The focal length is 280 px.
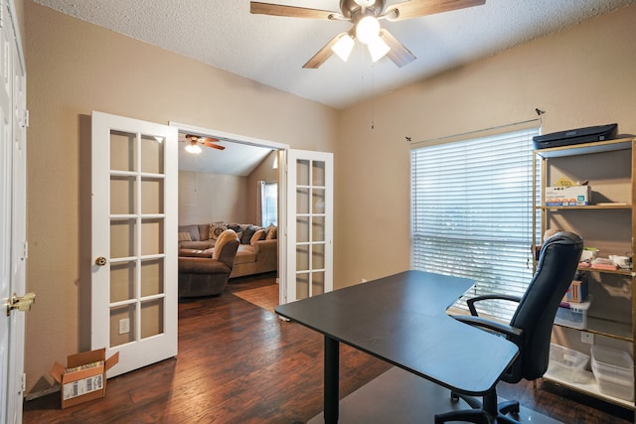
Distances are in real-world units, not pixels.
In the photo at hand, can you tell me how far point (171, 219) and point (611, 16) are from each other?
370 centimetres

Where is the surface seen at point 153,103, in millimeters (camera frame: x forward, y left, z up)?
(2414, 1422, 937)

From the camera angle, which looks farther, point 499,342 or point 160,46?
point 160,46

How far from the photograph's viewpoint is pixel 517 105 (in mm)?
2414

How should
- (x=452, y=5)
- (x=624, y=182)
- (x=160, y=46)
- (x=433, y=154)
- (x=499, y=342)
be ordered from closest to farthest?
(x=499, y=342)
(x=452, y=5)
(x=624, y=182)
(x=160, y=46)
(x=433, y=154)

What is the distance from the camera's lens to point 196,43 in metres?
2.37

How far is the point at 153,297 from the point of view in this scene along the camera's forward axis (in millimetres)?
2365

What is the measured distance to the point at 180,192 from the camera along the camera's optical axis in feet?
24.0

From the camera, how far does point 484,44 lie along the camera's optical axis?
7.79 feet

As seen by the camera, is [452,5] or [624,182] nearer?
[452,5]

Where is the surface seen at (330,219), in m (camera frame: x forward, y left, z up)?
(3.62, -0.16, -0.10)

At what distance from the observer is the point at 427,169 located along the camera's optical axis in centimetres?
305

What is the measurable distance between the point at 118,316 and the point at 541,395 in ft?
10.5

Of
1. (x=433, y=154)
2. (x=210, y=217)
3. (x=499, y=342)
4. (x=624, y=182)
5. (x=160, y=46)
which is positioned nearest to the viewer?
(x=499, y=342)

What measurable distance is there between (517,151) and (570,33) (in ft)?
3.03

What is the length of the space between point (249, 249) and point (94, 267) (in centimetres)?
352

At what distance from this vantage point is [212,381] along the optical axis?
6.95 feet

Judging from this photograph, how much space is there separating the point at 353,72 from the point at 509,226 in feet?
6.92

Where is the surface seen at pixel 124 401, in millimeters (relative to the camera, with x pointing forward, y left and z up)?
(1890, 1308, -1285)

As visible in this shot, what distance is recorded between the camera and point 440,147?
2.94m

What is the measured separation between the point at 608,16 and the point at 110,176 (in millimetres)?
3881

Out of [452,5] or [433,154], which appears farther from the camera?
[433,154]

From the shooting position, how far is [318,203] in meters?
3.58
